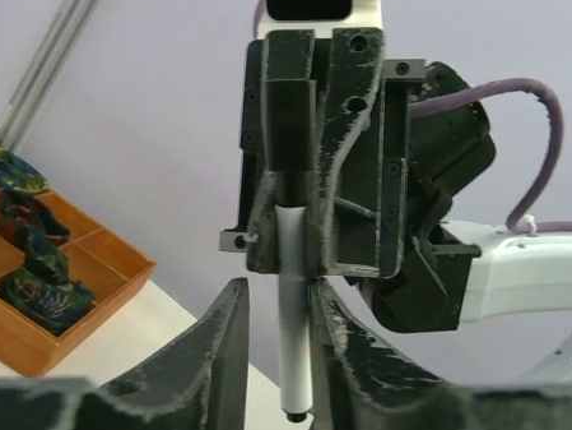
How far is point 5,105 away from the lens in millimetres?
836

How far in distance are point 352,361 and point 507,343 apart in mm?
721

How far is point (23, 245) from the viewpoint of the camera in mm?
507

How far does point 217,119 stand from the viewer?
0.781 meters

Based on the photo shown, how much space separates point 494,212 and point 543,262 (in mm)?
389

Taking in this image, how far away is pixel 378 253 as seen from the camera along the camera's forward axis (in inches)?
7.79

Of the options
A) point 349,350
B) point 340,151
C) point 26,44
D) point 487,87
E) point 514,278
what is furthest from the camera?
point 26,44

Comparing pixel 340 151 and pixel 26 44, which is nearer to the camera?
pixel 340 151

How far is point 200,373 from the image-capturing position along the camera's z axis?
7.9cm

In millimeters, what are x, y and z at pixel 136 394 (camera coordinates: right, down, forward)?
(-20, 24, 66)

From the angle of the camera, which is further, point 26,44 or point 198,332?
point 26,44

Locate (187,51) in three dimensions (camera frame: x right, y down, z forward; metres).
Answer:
(-0.154, -0.256, 0.783)

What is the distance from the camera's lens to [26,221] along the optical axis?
56.5 cm

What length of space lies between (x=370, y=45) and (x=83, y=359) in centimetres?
45.2

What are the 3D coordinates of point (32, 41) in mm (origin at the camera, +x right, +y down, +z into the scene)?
(-409, -279, 800)

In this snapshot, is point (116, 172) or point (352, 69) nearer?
point (352, 69)

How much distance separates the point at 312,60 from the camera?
194mm

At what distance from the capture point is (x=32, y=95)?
831 mm

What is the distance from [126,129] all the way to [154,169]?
0.081 m

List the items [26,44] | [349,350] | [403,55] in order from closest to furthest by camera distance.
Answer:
[349,350], [403,55], [26,44]

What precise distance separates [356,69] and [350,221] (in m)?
0.058

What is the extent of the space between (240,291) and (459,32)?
0.678 metres

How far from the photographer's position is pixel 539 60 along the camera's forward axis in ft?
2.207
